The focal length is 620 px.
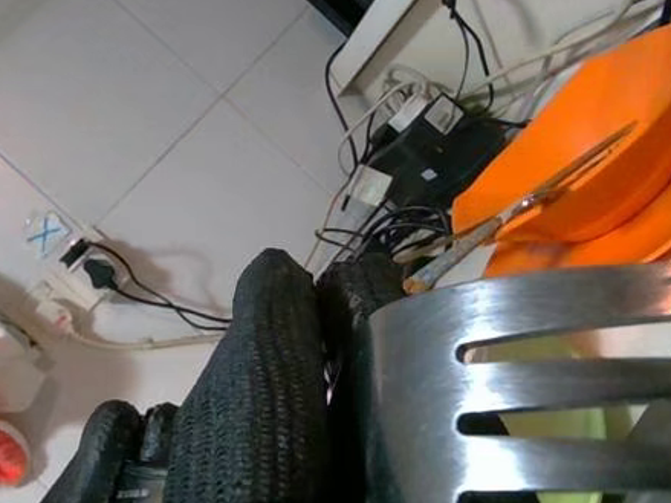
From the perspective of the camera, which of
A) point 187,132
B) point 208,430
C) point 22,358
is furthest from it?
point 187,132

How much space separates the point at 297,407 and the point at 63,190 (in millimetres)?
835

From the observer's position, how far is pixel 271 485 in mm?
59

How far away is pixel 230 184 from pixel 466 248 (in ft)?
1.857

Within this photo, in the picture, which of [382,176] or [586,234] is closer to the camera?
[586,234]

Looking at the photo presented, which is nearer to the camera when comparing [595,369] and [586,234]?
[595,369]

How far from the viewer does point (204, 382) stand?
68 millimetres

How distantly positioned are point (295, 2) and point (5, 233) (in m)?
0.542

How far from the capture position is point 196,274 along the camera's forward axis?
2.748 ft

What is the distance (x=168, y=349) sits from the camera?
817 millimetres

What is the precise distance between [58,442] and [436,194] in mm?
572

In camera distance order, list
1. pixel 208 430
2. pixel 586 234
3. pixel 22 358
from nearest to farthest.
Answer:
pixel 208 430 → pixel 586 234 → pixel 22 358

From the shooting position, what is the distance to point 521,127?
65.7 cm

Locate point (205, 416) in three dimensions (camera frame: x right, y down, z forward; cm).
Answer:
(-1.4, 1.7, 6.4)

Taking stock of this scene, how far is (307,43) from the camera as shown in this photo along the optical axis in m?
0.914

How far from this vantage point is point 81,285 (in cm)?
77.5

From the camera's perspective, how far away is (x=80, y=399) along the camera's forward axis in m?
0.779

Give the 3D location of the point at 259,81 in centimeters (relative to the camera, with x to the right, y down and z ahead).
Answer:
(-11.5, -25.4, 89.1)

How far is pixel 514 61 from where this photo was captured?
634 mm

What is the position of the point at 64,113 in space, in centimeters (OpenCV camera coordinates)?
(-38.1, -19.4, 81.6)

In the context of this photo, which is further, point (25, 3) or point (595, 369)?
point (25, 3)

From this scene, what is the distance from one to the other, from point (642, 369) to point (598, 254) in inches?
12.78

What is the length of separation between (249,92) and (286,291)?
85.2 centimetres
